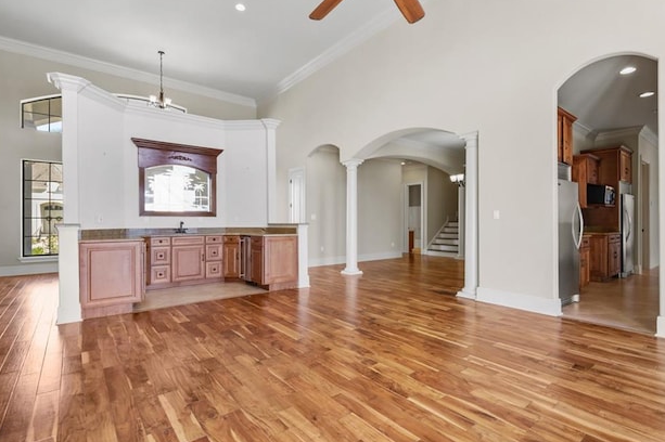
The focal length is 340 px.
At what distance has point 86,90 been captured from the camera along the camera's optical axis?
4.49 metres

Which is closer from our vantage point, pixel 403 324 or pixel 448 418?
pixel 448 418

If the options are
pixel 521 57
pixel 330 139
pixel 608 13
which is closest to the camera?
pixel 608 13

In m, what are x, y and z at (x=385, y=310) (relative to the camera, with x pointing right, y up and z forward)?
(0.63, -1.05, 3.92)

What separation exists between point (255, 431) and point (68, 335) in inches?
100

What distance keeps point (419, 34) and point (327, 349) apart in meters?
4.66

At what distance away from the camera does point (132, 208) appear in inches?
220

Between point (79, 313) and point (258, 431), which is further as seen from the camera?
point (79, 313)

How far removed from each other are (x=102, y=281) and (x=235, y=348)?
6.70ft

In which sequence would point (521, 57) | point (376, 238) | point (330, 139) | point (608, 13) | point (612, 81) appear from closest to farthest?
point (608, 13)
point (521, 57)
point (612, 81)
point (330, 139)
point (376, 238)

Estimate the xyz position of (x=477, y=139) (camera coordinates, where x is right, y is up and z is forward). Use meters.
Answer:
(1.90, 1.07, 4.37)

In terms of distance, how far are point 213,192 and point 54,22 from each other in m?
3.75

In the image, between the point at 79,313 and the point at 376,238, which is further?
the point at 376,238

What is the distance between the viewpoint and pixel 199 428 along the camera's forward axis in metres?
1.70

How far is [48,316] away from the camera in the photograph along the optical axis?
148 inches

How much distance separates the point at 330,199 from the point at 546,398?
6583 millimetres

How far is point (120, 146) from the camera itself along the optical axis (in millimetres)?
5361

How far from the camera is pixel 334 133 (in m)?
6.66

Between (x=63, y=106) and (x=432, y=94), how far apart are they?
4760 mm

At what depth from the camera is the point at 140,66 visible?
289 inches

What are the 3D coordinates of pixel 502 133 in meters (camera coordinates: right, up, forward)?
(2.09, 1.07, 4.10)

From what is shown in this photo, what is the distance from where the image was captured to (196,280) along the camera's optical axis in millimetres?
5443

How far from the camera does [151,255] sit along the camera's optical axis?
502 cm
